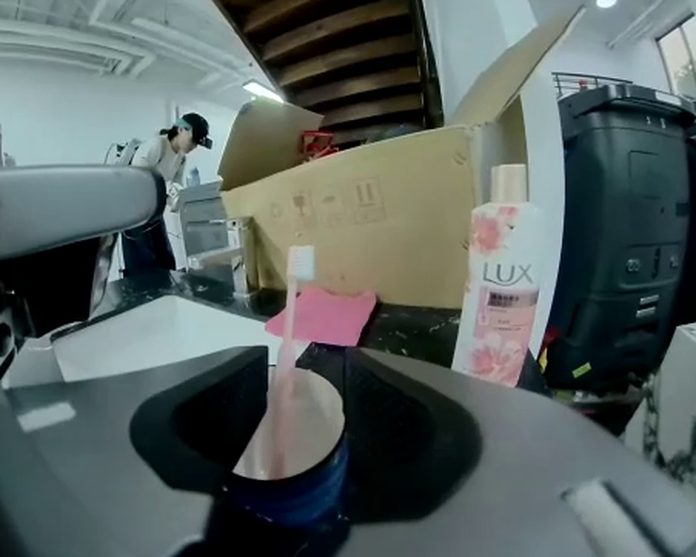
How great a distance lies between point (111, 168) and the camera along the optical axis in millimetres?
51

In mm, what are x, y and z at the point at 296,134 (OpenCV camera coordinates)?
(-153, -450, 629)

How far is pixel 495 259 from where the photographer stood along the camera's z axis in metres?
0.187

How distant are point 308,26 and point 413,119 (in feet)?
3.984

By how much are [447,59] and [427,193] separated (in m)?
1.556

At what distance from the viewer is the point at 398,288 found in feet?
1.335

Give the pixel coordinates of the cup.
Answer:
[297,454]

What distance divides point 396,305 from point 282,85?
206.1 centimetres

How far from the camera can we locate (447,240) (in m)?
0.340

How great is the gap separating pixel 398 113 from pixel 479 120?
1894mm

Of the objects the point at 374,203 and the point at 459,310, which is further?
the point at 459,310

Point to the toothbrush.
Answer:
(291, 313)

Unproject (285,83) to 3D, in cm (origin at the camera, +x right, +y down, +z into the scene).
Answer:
(-47.4, -160.8, 147.5)

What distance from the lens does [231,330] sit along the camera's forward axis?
1.179 ft

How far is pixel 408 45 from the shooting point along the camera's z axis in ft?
3.749

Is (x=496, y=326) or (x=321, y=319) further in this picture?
(x=321, y=319)

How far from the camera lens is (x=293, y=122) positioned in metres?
0.562

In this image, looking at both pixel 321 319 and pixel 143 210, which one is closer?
pixel 143 210

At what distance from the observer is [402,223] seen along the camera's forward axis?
0.346m
